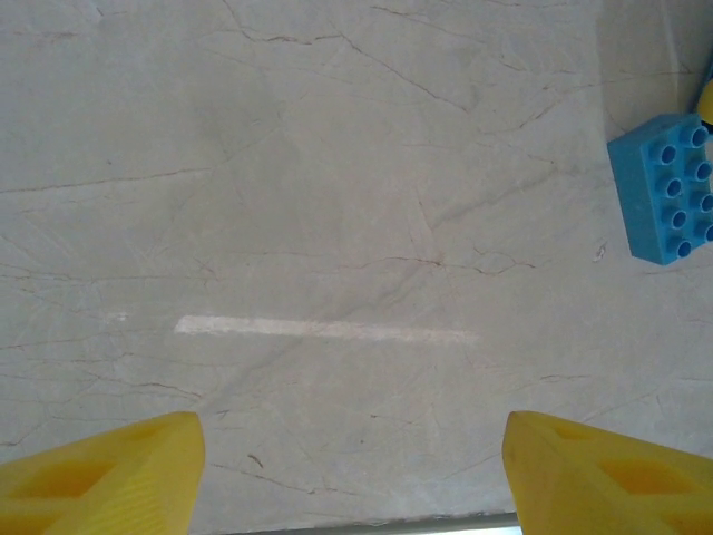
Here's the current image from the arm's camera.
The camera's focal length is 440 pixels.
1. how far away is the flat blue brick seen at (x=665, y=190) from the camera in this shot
About 0.191 meters from the camera.
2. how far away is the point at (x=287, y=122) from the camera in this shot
About 0.169 meters from the camera.
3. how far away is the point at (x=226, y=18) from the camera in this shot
About 0.154 meters from the camera.
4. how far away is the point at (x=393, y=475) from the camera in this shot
About 0.233 meters from the camera.
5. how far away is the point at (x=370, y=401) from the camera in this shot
About 0.215 meters from the camera.
